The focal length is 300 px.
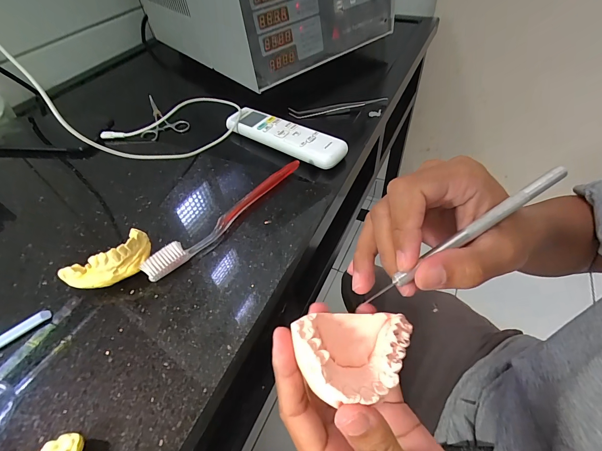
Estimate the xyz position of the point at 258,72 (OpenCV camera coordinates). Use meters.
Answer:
(-0.062, -0.221, 0.439)

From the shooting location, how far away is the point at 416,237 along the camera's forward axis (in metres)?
0.160

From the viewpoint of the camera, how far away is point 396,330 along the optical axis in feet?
0.565

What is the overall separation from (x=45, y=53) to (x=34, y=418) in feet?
2.836

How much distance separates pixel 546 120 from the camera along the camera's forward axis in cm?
107.1

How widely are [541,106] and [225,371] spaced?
1.318m

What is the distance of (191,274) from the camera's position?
0.262 meters

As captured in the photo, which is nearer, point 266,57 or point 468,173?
point 468,173

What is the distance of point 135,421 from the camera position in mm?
192

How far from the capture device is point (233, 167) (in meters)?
0.352

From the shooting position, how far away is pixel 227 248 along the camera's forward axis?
0.907ft

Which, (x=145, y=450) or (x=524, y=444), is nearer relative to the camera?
(x=145, y=450)

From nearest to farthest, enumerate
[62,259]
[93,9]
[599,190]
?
[62,259] < [599,190] < [93,9]

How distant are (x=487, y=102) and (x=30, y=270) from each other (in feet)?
4.045

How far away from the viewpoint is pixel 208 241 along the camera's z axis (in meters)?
0.283

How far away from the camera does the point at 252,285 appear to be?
250mm

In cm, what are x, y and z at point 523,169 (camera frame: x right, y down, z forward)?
(80.0, -20.2, 109.7)

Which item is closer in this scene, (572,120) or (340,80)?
(340,80)

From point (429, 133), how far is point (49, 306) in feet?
3.653

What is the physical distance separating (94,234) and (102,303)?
0.285ft

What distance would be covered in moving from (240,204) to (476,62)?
98.4cm

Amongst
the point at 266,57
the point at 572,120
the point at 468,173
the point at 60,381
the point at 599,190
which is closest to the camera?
the point at 468,173

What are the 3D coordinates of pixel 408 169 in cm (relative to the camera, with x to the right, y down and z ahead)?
(40.0, -20.8, 113.1)
